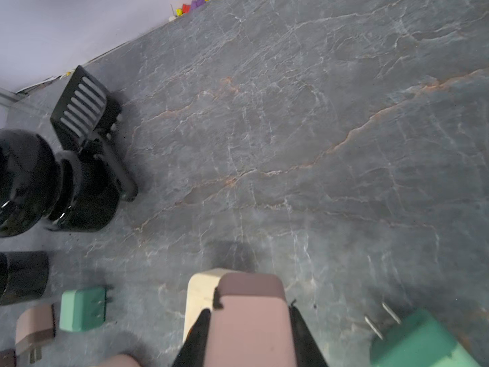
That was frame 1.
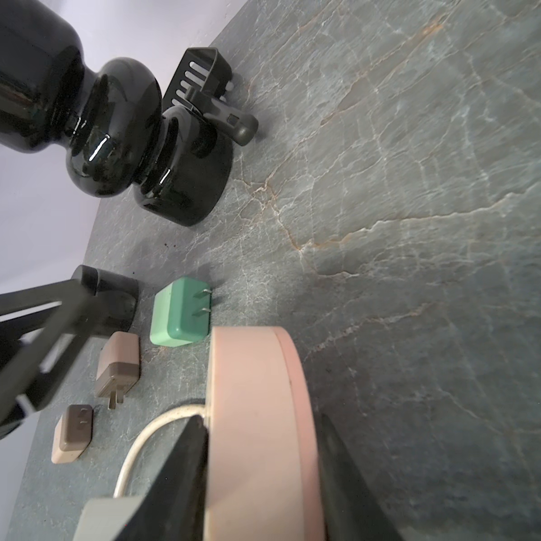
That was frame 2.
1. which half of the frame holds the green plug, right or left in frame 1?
left
